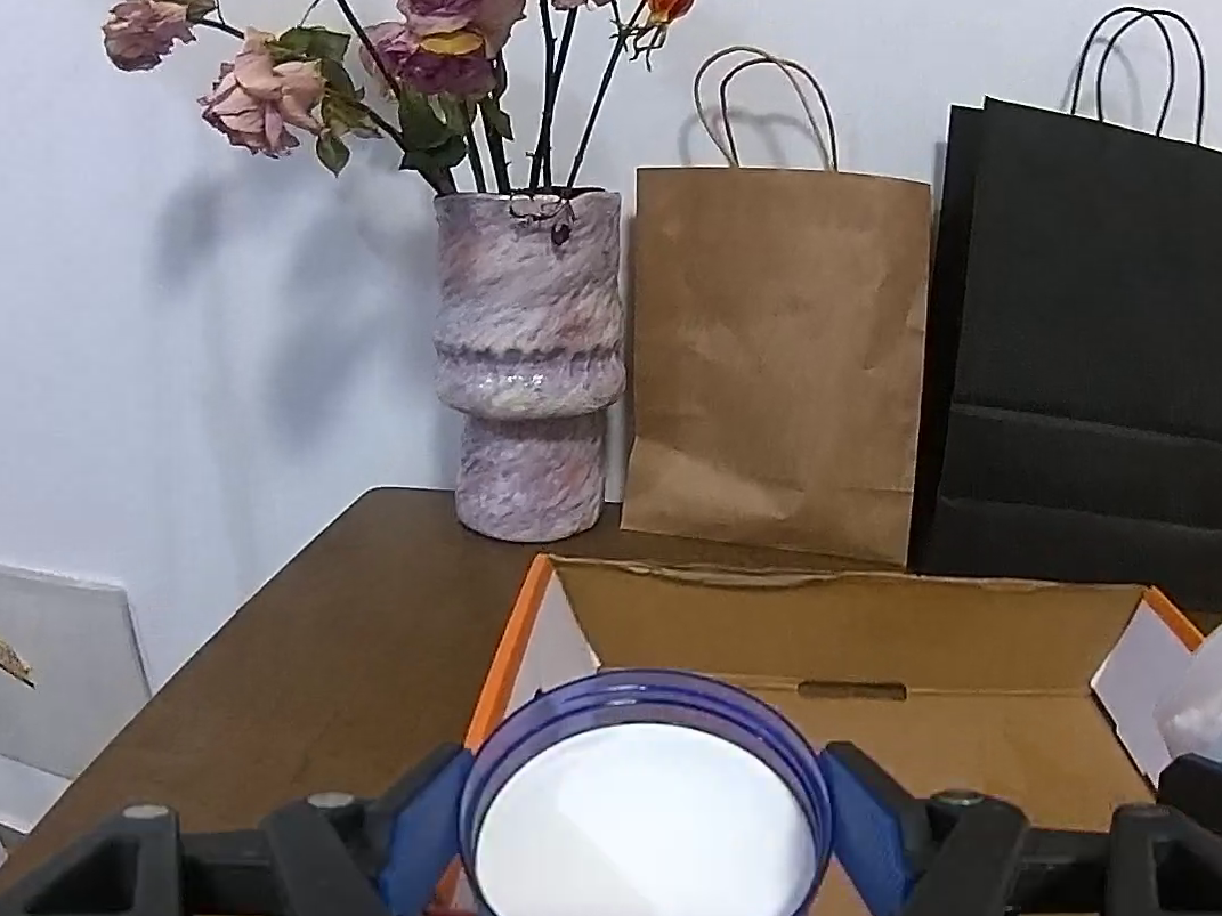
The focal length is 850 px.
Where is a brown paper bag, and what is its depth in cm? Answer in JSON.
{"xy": [779, 292], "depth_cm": 56.9}
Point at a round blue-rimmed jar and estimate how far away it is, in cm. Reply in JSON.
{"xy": [608, 698], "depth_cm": 15.7}
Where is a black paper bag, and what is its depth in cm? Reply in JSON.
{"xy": [1115, 276], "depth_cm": 48.3}
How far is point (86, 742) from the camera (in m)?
0.940
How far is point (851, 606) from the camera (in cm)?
43.4
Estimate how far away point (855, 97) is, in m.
0.557
